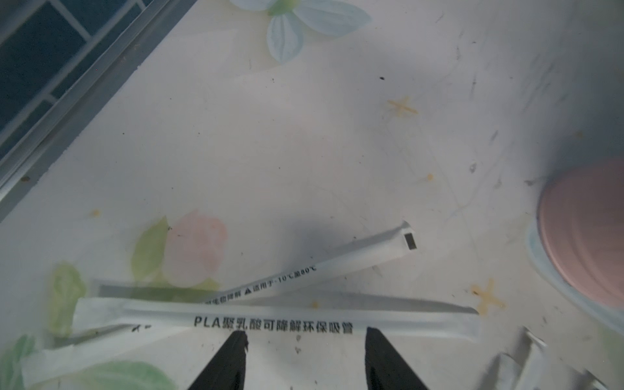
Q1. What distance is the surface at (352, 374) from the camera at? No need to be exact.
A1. 5 in.

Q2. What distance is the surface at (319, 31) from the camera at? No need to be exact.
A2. 7 in.

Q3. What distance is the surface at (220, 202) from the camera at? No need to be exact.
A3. 6 in.

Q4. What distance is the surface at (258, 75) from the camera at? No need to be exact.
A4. 7 in.

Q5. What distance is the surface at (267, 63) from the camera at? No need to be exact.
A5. 7 in.

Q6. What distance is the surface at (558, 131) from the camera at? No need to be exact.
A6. 7 in.

